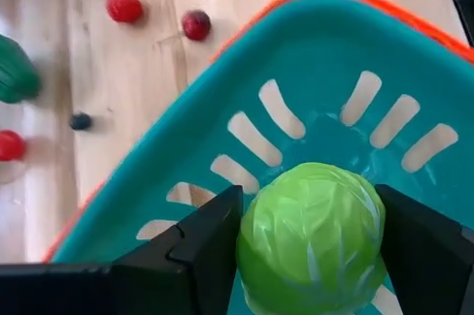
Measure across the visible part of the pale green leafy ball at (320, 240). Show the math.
Physical span: about 4.0 cm
Endpoints: (237, 240), (382, 240)
Span in pixels = 382 - 237 = 145 px
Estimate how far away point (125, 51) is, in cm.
26.3
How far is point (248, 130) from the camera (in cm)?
24.0
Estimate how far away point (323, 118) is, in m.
0.23
